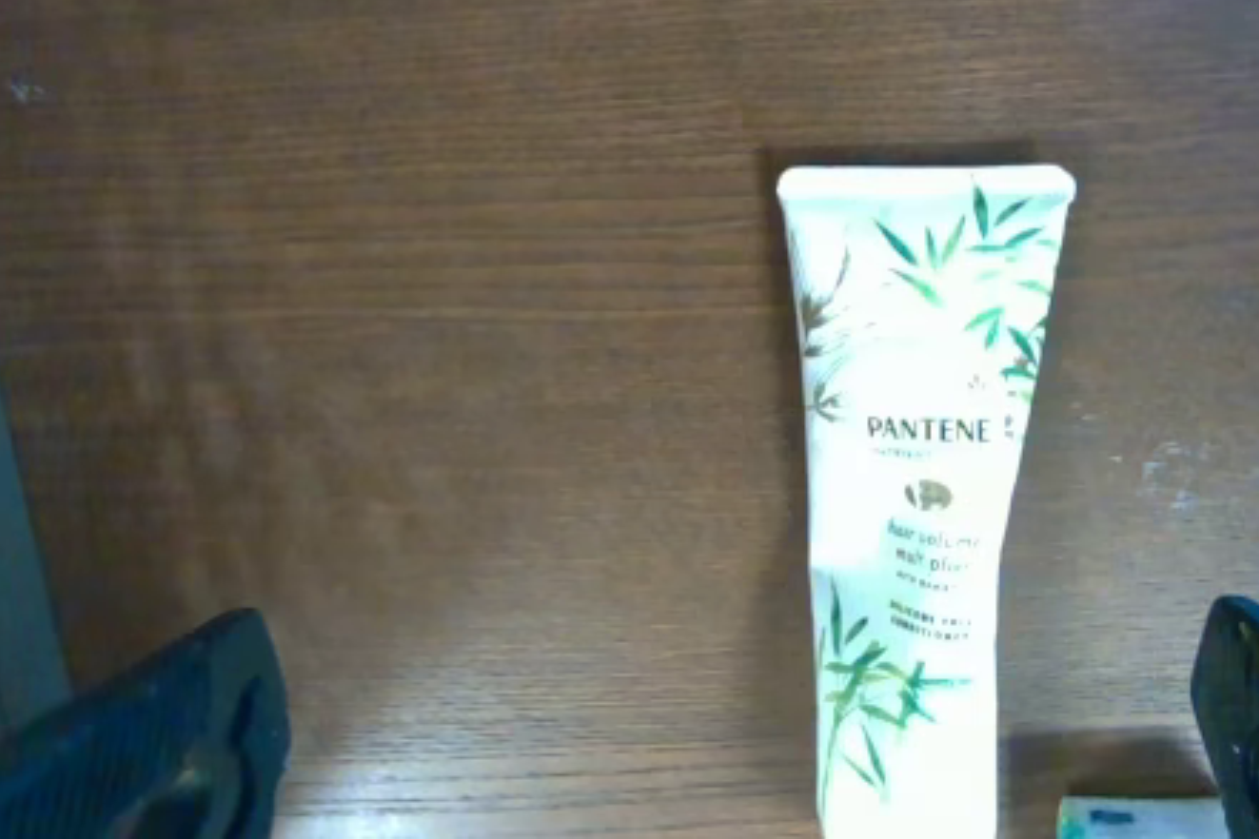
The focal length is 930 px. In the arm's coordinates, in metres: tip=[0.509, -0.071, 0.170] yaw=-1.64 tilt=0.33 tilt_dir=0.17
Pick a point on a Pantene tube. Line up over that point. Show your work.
Pantene tube: at (923, 243)
Where the gripper would land: (790, 361)
Gap right in the picture ≈ 0.035 m
Gap up in the picture ≈ 0.035 m
Picture right, in the arm's axes = (cos(yaw), sin(yaw)) = (cos(-1.64), sin(-1.64)) = (-0.069, -0.998)
Picture up, in the arm's axes = (-sin(yaw), cos(yaw)) = (0.998, -0.069)
Move = gap right × picture right + gap up × picture up = 0.035 × (-0.069, -0.998) + 0.035 × (0.998, -0.069) = (0.033, -0.037) m
Goal = tip + move = (0.509, -0.071) + (0.033, -0.037) = (0.542, -0.108) m
Distance to move = √(0.033² + (-0.037)²) = 0.050 m
Lined up before moving (within 0.02 m)? 0.050 ≥ 0.02, so no
